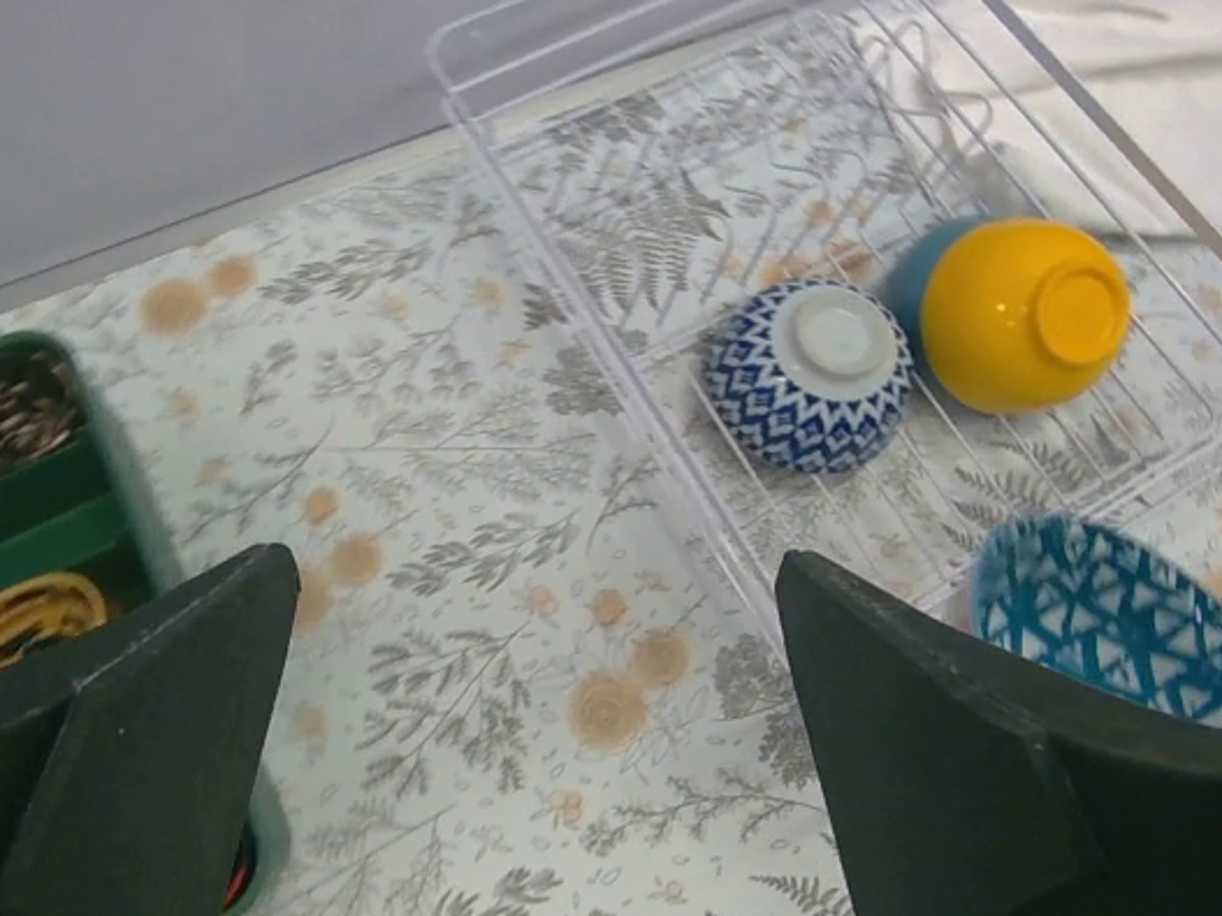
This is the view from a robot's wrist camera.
The rack and the yellow bowl at (1028, 309): which one is nearer to the camera?
Answer: the yellow bowl
Looking at the picture, what's the actual width of the blue-patterned bowl at (810, 362)?
Answer: approximately 10.2 centimeters
